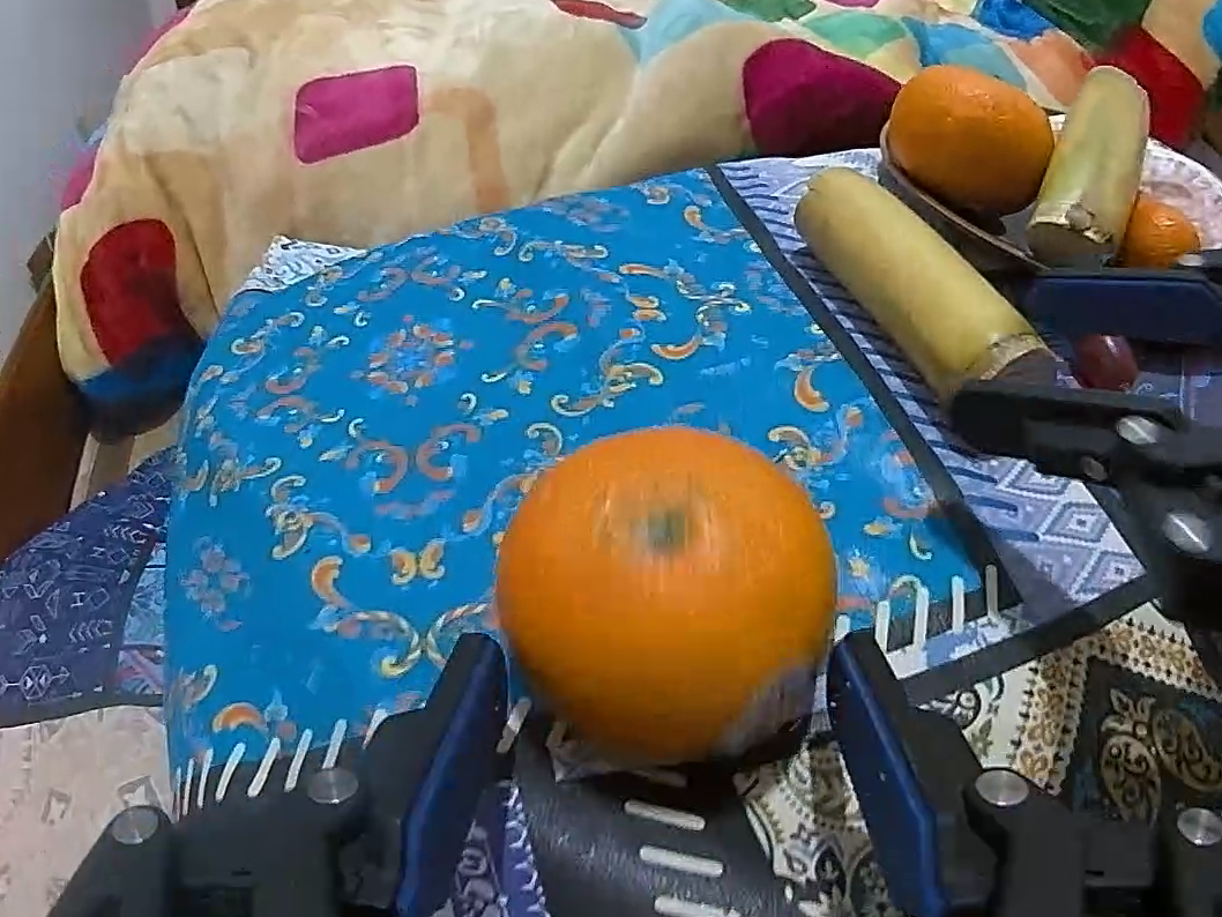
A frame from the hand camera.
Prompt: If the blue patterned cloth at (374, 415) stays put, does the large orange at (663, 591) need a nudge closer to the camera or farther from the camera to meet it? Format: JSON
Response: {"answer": "farther"}

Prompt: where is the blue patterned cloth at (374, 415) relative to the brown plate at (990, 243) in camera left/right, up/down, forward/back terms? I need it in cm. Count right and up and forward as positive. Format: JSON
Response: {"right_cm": -19.8, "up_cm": -6.2, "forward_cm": -2.0}

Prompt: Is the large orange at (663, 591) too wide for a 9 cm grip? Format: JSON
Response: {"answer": false}

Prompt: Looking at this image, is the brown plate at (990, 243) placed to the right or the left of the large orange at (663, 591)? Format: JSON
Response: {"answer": "right"}

